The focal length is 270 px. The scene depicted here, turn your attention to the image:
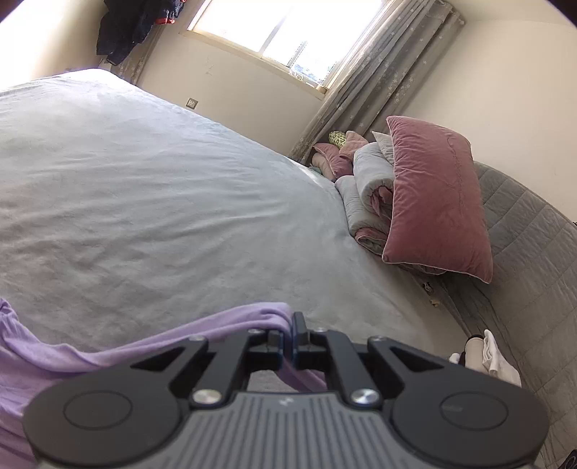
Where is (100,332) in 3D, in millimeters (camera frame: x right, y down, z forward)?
(-213, 89, 246)

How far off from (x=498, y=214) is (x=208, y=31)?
253.3 centimetres

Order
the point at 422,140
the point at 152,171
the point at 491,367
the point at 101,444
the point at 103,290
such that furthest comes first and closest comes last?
the point at 422,140 → the point at 152,171 → the point at 491,367 → the point at 103,290 → the point at 101,444

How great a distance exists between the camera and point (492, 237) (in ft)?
3.039

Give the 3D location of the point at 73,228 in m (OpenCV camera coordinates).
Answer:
(-0.324, -0.039, 0.315)

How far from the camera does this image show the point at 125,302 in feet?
0.970

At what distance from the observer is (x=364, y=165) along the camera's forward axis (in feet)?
3.446

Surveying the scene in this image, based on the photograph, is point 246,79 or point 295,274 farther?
point 246,79

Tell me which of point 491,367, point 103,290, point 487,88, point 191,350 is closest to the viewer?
point 191,350

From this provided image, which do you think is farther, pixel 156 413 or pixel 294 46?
pixel 294 46

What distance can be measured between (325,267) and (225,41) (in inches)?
86.78

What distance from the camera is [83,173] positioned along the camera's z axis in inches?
16.11

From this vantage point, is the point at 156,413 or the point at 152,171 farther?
the point at 152,171

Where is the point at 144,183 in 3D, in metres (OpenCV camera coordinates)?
(-0.306, -0.152, 0.510)

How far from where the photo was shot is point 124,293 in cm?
30.4

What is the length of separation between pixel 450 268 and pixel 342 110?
1.754 metres

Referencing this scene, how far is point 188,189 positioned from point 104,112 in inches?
19.87

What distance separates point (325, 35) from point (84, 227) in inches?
99.89

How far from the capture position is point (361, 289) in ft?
2.206

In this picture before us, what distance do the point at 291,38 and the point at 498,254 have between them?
2307mm

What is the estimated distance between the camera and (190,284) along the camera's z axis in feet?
1.275

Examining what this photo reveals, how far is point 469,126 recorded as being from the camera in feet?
4.392

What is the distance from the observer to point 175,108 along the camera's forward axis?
1095 mm
